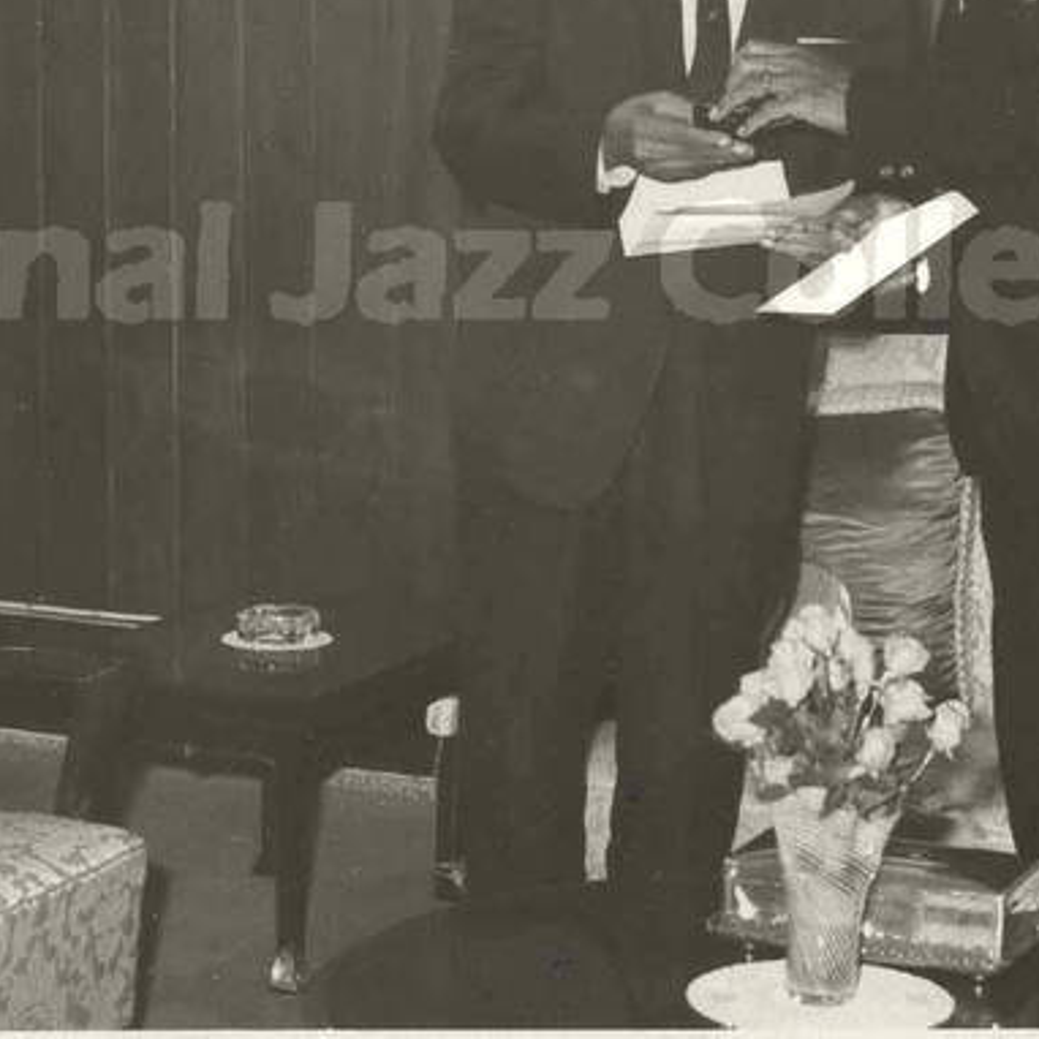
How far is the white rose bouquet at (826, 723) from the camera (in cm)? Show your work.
Edge pixels: (910, 636), (772, 809)
Physical size ≈ 19.2 cm
Apparent size = sqrt((910 - 772)^2 + (809 - 636)^2) = 221 px
Focal length ≈ 2780 px
Depth = focal length * physical size / apparent size = 2780 * 19.2 / 221 = 241.5 cm
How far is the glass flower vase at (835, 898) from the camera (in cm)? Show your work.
Edge pixels: (840, 806), (801, 1004)
Physical size ≈ 17.8 cm
Apparent size = sqrt((840 - 801)^2 + (1004 - 806)^2) = 202 px
Depth = focal length * physical size / apparent size = 2780 * 17.8 / 202 = 245.0 cm
